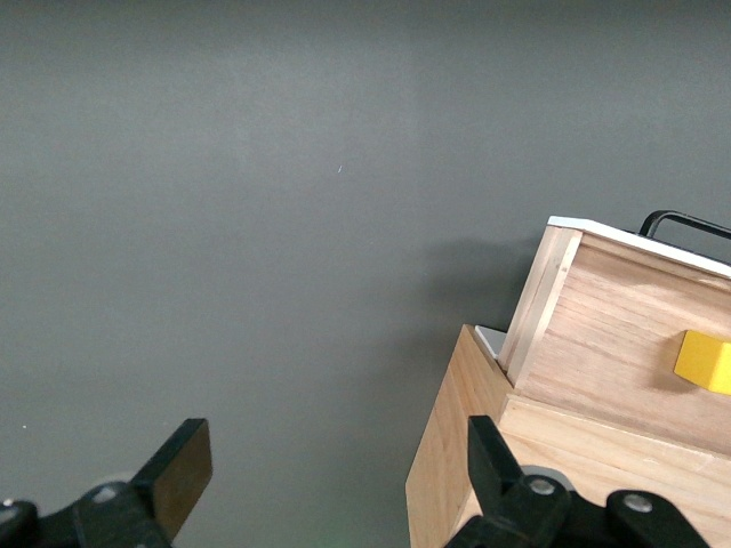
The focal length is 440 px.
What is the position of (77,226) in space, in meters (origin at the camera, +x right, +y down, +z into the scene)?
(-0.378, -0.068, 0.568)

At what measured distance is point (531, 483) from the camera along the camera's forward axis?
0.357ft

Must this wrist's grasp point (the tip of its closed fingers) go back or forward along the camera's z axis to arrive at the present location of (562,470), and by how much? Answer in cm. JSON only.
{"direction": "forward", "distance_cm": 22.7}

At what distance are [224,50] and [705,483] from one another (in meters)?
0.664

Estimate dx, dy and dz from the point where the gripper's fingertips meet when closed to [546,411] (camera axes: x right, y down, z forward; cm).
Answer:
(16.4, 5.2, 21.6)

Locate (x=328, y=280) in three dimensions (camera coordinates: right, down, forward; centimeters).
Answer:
(-5.3, 0.2, 57.5)

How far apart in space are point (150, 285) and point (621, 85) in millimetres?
637

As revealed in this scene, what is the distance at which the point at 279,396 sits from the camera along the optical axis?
2.013ft

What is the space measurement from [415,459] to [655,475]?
0.314 metres

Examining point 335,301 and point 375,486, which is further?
point 375,486

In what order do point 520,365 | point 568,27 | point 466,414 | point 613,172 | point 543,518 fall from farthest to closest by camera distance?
point 613,172, point 568,27, point 466,414, point 520,365, point 543,518

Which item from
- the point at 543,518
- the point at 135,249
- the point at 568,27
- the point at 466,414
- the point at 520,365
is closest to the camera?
the point at 543,518

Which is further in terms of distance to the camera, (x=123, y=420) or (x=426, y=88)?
(x=123, y=420)

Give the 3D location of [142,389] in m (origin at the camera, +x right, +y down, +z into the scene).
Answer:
(-0.318, 0.156, 0.617)

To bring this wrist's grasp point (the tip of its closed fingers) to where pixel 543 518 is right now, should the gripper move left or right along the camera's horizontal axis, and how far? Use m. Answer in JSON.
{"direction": "right", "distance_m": 0.048}

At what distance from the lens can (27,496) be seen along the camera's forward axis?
2.159ft

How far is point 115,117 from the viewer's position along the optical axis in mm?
537

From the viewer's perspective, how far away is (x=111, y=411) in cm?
62.5

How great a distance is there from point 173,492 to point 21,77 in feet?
2.044

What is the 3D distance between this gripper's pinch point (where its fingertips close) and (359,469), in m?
0.518

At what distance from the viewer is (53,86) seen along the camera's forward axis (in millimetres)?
530

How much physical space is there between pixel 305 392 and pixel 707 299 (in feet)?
1.569

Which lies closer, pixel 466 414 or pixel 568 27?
pixel 466 414

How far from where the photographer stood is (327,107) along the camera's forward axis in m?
0.529

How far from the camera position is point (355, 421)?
2.032ft

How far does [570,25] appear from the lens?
0.503m

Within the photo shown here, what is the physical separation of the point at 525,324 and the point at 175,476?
363 mm
